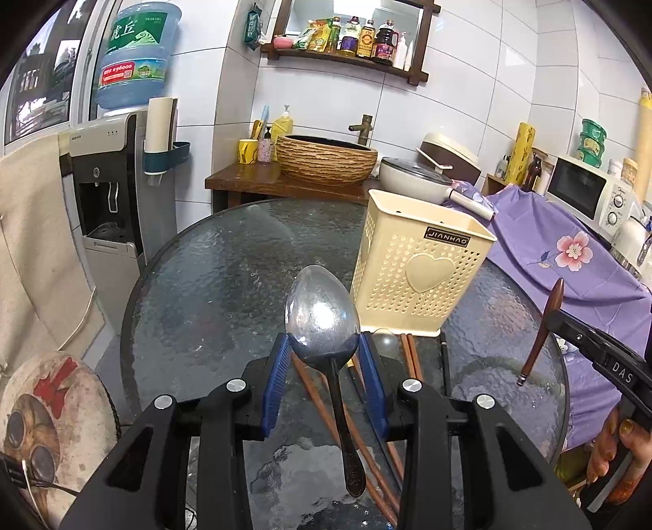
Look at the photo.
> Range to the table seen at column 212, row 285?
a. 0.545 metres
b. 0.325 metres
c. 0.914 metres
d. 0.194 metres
b
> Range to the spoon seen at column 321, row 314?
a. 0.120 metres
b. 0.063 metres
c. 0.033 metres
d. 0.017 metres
a
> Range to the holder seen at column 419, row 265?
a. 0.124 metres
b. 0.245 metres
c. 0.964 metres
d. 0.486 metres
b
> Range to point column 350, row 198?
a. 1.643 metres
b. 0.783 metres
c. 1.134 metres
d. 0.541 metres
b
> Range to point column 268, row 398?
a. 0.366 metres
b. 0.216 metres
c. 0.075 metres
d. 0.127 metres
c
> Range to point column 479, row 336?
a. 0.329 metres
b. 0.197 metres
a
